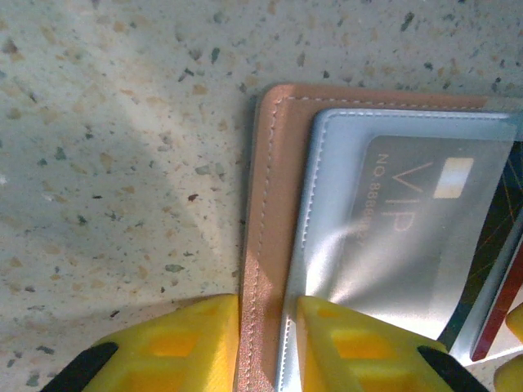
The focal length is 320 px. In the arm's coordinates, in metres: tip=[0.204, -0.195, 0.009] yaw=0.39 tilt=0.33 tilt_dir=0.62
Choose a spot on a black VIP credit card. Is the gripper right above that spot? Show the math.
Black VIP credit card: pixel (426, 188)
Going straight down, the gripper lands at: (265, 312)
Error right in the image ≈ 0.043 m
Error up in the image ≈ 0.036 m
Image right, in the arm's axes = (cos(yaw), sin(yaw)) = (cos(0.39), sin(0.39)) = (0.925, 0.380)
Image up, in the arm's axes = (-sin(yaw), cos(yaw)) = (-0.380, 0.925)
Move = error right * image right + error up * image up = 0.043 * (0.925, 0.380) + 0.036 * (-0.380, 0.925) = (0.026, 0.050) m
Target = tip + move = (0.204, -0.195) + (0.026, 0.050) = (0.230, -0.145) m
Length of the move = sqrt(0.026^2 + 0.050^2) = 0.056 m
Lined up (within 0.02 m)? 0.056 >= 0.02, so no
